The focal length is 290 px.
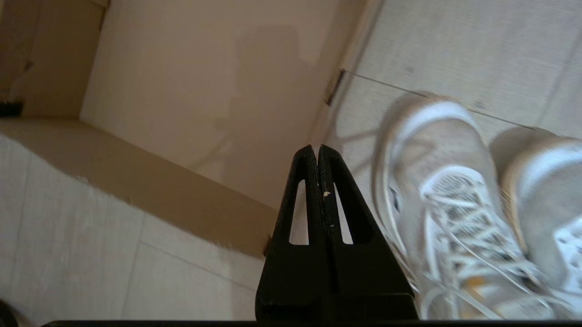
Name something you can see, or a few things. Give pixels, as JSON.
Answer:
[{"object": "sneakers", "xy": [455, 195]}]

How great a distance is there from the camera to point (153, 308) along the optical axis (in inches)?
14.84

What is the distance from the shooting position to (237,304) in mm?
344
